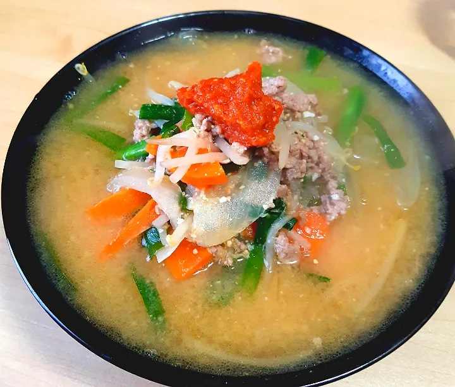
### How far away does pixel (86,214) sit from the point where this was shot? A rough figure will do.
approx. 28 centimeters

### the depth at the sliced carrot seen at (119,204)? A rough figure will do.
approx. 27 centimeters

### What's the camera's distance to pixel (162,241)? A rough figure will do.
approx. 27 centimeters

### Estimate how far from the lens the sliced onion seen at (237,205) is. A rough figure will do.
approx. 27 centimeters

